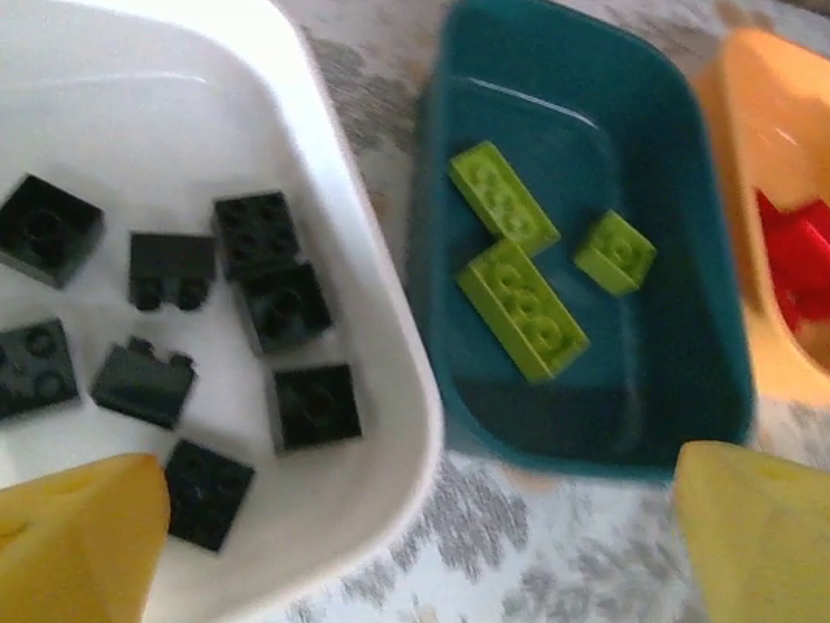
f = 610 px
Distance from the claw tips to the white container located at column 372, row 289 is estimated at 14.4 cm.
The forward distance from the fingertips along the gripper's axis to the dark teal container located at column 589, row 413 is 17.6 cm.
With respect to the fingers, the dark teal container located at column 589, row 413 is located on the right.
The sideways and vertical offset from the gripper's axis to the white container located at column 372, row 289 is 1.6 cm left and 4.2 cm down.
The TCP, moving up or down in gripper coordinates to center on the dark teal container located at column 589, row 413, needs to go 13.6 cm down.
